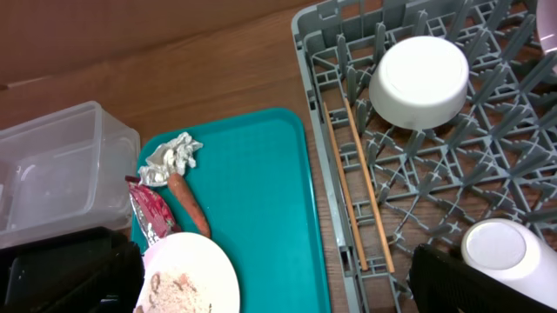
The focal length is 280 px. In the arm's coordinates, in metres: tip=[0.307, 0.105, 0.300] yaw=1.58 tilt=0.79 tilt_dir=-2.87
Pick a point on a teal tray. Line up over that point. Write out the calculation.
Teal tray: at (248, 179)
Where the gripper would land: (335, 254)
Offset right in the picture ≈ -0.129 m
Offset up in the picture ≈ 0.110 m
Picture right, in the arm's axes = (cos(yaw), sin(yaw)) = (cos(1.58), sin(1.58)) = (-0.009, 1.000)
Picture up, in the arm's axes = (-sin(yaw), cos(yaw)) = (-1.000, -0.009)
Move = offset right × picture right + offset up × picture up = -0.129 × (-0.009, 1.000) + 0.110 × (-1.000, -0.009) = (-0.109, -0.130) m
Goal = tip + move = (0.307, 0.105) + (-0.109, -0.130) = (0.198, -0.025) m
Length of the move = √((-0.109)² + (-0.130)²) = 0.170 m
Lined up to begin with (within 0.02 m)? 0.170 ≥ 0.02, so no
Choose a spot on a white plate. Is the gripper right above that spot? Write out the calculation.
White plate: at (186, 251)
Where the gripper would land: (335, 254)
Offset right in the picture ≈ -0.219 m
Offset up in the picture ≈ 0.002 m
Picture right, in the arm's axes = (cos(yaw), sin(yaw)) = (cos(1.58), sin(1.58)) = (-0.009, 1.000)
Picture up, in the arm's axes = (-sin(yaw), cos(yaw)) = (-1.000, -0.009)
Move = offset right × picture right + offset up × picture up = -0.219 × (-0.009, 1.000) + 0.002 × (-1.000, -0.009) = (0.000, -0.219) m
Goal = tip + move = (0.307, 0.105) + (0.000, -0.219) = (0.307, -0.114) m
Length of the move = √(0.000² + (-0.219)²) = 0.219 m
Lined up (within 0.02 m)? 0.219 ≥ 0.02, so no
